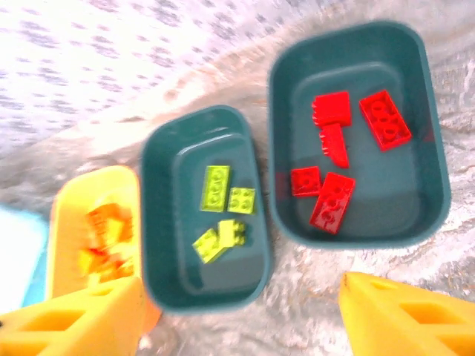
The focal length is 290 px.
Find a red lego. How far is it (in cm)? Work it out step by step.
Position in the image: (388, 126)
Edge pixels: (372, 95), (397, 145)
Size in the image = √((397 − 372)² + (145 − 95)²) = 56 px
True size ≈ 6.6 cm
Distance = focal length × true size / size in the image = 290 × 6.6 / 56 = 34.2 cm
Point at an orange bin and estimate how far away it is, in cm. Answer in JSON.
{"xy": [106, 190], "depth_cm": 48.1}
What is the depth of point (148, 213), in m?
0.39
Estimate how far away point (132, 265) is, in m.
0.43
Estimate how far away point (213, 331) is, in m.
0.37
